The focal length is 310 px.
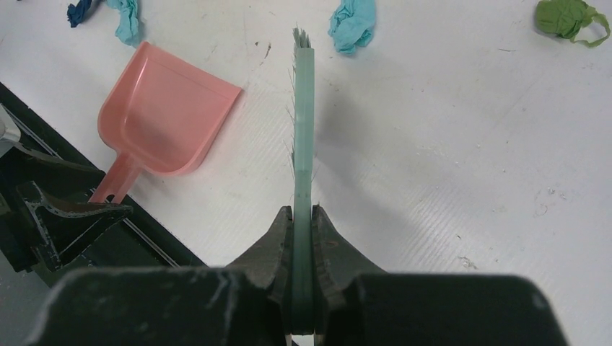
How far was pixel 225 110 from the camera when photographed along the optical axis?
0.336m

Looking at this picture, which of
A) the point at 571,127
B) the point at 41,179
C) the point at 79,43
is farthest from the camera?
the point at 79,43

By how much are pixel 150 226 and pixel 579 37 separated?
46.8 cm

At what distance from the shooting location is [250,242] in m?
0.327

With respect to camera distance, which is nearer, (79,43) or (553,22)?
(553,22)

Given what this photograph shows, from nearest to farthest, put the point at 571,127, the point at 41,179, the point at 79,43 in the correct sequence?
the point at 571,127
the point at 41,179
the point at 79,43

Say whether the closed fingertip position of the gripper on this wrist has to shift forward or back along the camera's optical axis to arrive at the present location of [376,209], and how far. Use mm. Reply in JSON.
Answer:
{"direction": "forward", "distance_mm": 147}

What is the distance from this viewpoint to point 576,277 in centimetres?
25.1

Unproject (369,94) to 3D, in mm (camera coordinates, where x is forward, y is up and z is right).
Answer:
(305, 76, 66)

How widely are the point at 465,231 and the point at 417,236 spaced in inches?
1.62

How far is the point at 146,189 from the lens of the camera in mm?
366

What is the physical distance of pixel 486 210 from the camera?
0.892 feet

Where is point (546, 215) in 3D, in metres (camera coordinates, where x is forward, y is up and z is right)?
(0.259, -0.038, 0.208)

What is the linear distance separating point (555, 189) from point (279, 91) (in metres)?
0.270

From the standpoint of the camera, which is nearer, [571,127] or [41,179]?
[571,127]

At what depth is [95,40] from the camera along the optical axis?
1.311 feet

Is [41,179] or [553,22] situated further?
[41,179]

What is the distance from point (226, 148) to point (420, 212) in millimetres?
211

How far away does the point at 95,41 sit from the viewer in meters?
0.399

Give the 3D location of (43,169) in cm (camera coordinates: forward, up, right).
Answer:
(28.2, 0.1, -23.6)

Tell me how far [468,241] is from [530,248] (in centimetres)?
5.0

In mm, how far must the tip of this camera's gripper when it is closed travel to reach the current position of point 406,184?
173

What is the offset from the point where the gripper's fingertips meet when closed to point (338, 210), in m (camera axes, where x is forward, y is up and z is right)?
(0.156, -0.021, 0.037)

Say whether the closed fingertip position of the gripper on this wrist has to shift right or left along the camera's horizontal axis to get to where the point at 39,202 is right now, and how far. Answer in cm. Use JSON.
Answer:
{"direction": "left", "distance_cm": 18.6}

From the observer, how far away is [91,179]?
0.331m

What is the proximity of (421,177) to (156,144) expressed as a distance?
0.972 feet

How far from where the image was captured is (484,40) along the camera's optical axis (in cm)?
28.1
